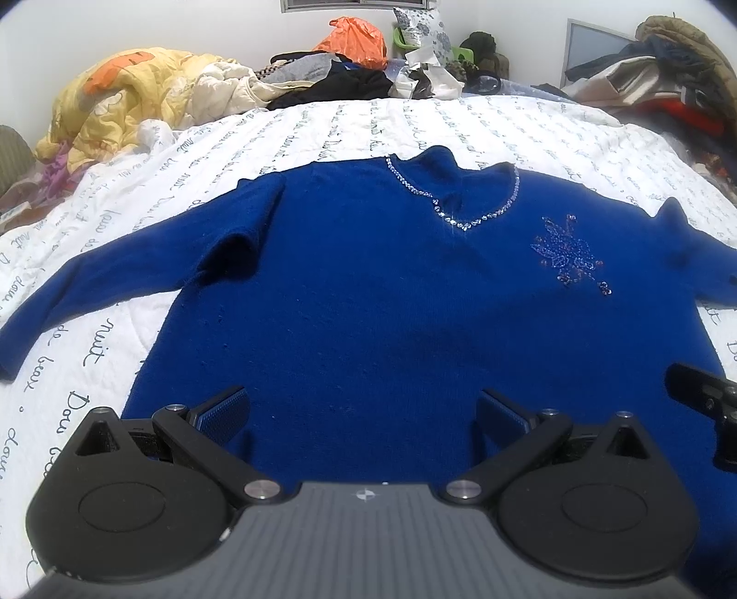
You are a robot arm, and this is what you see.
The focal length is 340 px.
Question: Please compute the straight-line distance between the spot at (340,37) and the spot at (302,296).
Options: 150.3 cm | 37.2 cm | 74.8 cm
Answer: 150.3 cm

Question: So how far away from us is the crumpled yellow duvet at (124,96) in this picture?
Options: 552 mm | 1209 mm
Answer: 552 mm

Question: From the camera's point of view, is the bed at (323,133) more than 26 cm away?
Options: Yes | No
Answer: Yes

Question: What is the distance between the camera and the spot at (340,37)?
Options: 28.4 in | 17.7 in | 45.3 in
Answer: 45.3 in

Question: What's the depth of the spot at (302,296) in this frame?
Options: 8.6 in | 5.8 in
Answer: 8.6 in

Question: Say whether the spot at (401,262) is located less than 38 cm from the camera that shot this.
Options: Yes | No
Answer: Yes

